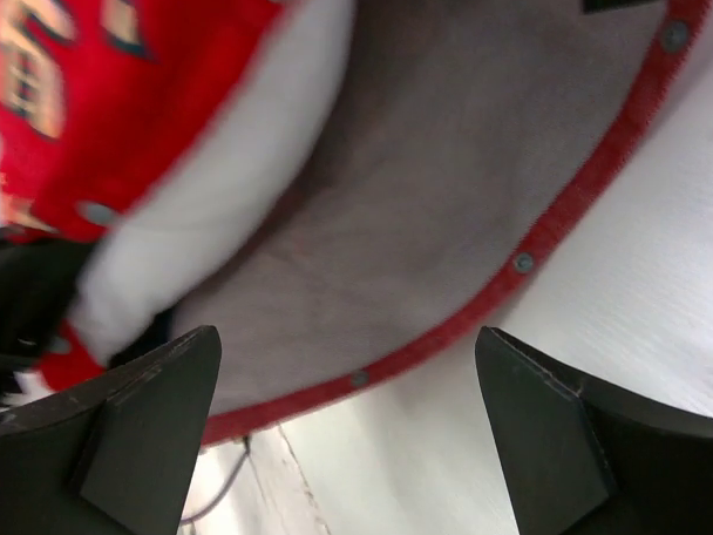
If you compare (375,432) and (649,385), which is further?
(375,432)

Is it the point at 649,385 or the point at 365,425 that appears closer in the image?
the point at 649,385

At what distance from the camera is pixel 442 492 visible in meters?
0.317

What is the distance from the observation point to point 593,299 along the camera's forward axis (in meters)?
0.230

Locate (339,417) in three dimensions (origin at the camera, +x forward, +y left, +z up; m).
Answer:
(0.438, 0.016, -0.142)

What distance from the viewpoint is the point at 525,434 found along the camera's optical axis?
0.106 m

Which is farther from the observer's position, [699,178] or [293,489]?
[293,489]

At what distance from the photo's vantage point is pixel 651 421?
0.070 meters

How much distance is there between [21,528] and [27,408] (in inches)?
0.80

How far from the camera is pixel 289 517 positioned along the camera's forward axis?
1.729ft

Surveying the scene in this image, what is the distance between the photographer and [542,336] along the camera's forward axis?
0.834ft

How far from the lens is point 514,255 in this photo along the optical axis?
0.833ft

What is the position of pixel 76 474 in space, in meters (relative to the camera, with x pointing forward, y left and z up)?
(0.071, 0.044, -0.033)

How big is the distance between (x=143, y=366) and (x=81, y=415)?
2.9 centimetres

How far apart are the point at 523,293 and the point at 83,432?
0.774 ft

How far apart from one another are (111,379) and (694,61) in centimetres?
24.4

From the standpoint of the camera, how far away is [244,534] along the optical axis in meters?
0.644

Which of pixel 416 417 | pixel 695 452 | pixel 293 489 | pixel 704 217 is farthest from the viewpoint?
pixel 293 489

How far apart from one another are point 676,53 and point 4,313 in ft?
1.087

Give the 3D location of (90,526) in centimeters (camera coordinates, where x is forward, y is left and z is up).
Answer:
(7.5, 4.4, -4.3)

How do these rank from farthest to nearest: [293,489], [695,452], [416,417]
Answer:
[293,489] > [416,417] > [695,452]

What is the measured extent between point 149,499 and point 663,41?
252 mm

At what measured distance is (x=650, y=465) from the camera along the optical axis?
0.063m
